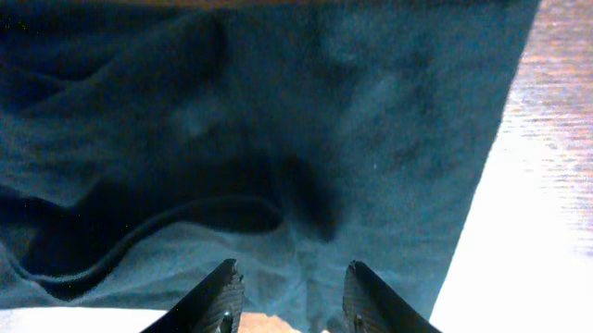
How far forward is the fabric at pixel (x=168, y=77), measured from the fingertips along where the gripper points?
About 0.9 inches
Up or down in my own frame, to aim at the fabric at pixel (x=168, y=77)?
Up
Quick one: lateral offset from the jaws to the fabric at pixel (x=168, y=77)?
1.5 inches left
